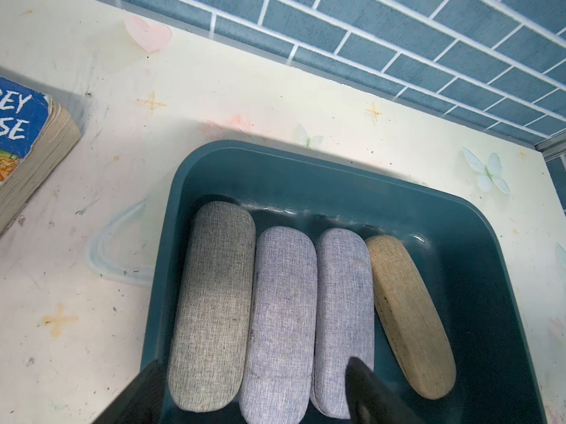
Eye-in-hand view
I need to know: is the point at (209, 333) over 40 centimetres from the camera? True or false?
false
